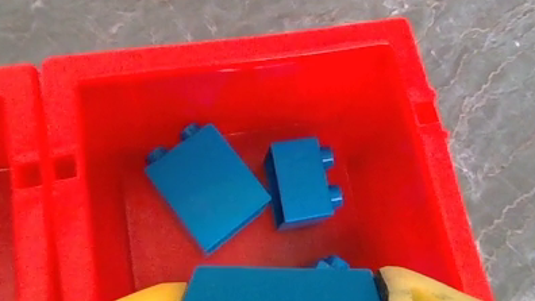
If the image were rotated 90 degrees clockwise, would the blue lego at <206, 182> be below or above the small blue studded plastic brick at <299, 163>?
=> above
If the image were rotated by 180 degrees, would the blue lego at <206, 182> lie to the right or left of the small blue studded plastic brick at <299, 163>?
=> right
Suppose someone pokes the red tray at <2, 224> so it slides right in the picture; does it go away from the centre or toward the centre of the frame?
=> toward the centre
